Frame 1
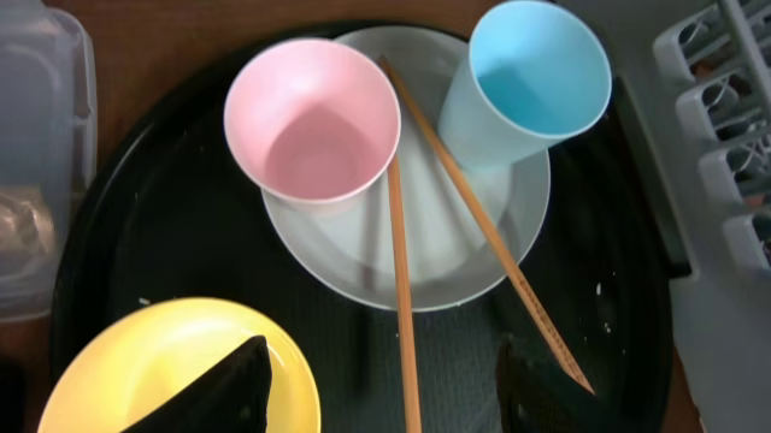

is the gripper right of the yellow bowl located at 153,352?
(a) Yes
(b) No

a

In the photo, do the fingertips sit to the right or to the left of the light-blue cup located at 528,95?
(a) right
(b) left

b

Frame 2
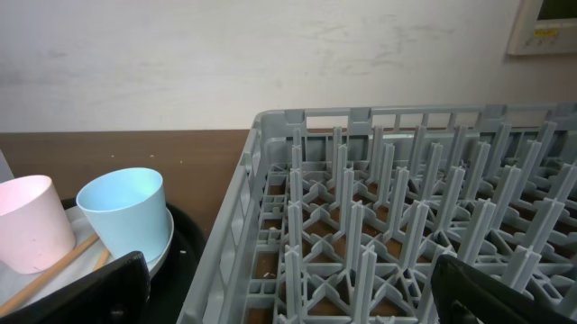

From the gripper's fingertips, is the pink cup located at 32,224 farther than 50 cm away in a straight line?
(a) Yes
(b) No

b

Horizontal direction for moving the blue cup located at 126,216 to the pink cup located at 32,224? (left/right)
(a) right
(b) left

b

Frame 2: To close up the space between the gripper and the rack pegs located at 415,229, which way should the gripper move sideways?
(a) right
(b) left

a

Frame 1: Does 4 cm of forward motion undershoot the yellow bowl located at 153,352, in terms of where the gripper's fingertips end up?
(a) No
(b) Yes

b

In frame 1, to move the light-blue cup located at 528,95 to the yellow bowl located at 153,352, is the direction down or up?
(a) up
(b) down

b

